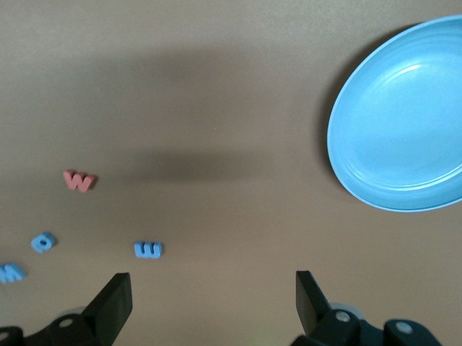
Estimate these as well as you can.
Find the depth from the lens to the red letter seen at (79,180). Approx. 35 cm
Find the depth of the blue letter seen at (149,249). Approx. 39 cm
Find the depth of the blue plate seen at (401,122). Approx. 29 cm
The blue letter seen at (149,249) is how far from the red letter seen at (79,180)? Approx. 13 cm
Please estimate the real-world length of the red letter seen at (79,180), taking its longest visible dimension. Approx. 4 cm
